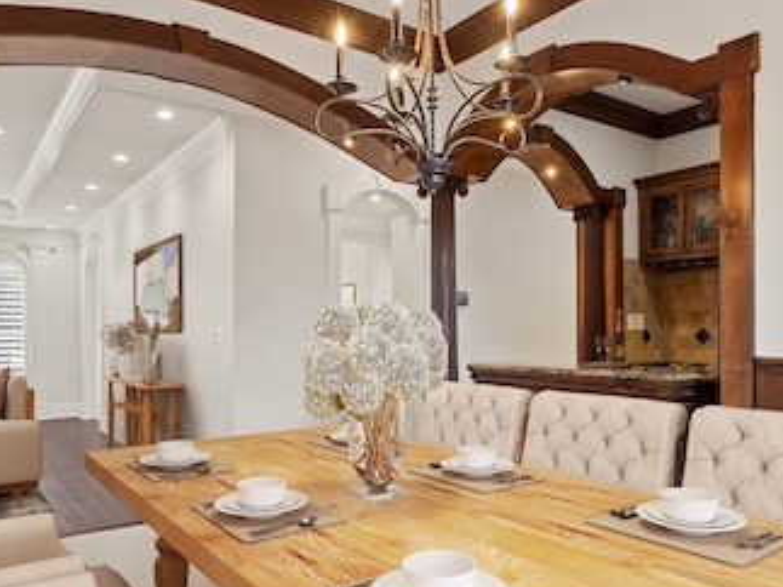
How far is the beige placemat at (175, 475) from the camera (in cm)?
202.5
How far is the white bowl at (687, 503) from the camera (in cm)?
136.5
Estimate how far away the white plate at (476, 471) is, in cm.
190.1
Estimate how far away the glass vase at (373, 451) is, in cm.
169.3
